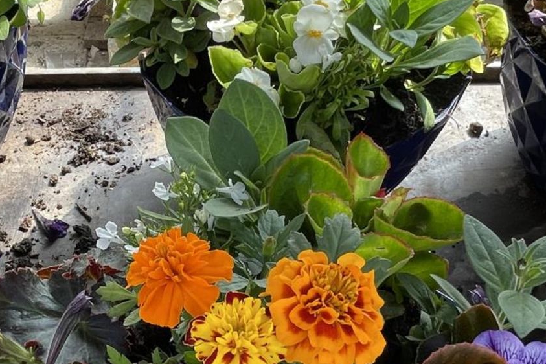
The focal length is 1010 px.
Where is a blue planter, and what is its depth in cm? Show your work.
Pixel: (396, 151)
Edge pixels: (151, 103), (431, 146)
Span in the image = sqrt((431 - 151)^2 + (146 - 103)^2) = 283 px
Physical span: about 23.3 cm
Depth = focal length * physical span / span in the image = 1010 * 23.3 / 283 = 83.2 cm
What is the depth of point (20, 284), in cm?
67.7
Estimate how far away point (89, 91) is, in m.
1.060
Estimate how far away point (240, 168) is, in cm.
62.0
